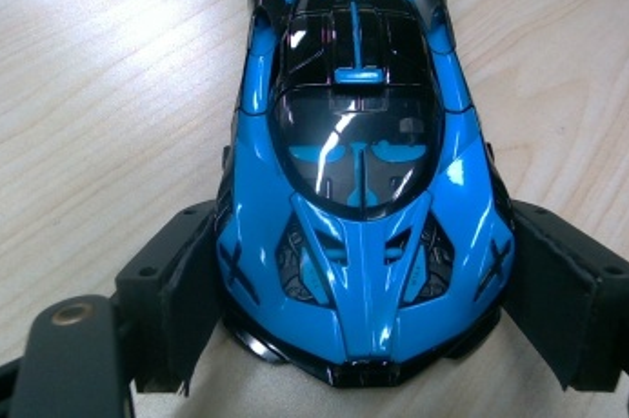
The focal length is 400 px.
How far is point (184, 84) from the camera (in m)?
0.141
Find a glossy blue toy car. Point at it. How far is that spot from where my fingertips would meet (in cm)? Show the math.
Where the fingertips would meet: pixel (355, 226), depth ≈ 11.4 cm
Glossy blue toy car: pixel (362, 220), depth ≈ 7.5 cm
Forward = object depth − fingertip depth = 7.5 − 11.4 = -3.9 cm
Right of the fingertips ≈ -0.2 cm
Down from the fingertips ≈ -0.4 cm
Straight-line distance = √(forward² + right² + down²) = √((-3.9)² + (-0.2)² + (-0.4)²) = 3.9 cm
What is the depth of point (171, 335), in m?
0.064
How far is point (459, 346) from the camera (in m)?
0.077
